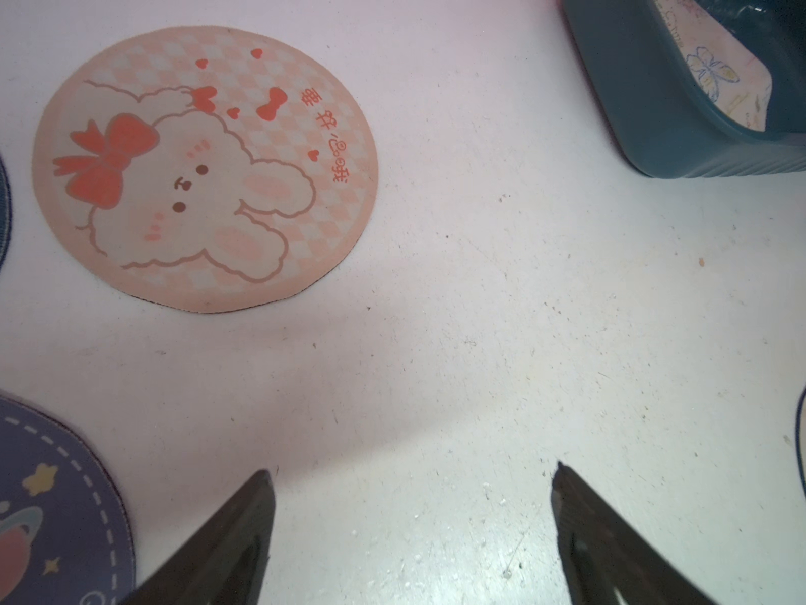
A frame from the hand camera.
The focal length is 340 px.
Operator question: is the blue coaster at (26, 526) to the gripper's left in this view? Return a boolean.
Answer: true
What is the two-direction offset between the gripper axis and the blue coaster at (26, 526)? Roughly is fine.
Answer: left: 0.15 m, then down: 0.05 m
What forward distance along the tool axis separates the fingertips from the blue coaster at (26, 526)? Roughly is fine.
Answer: 0.02 m
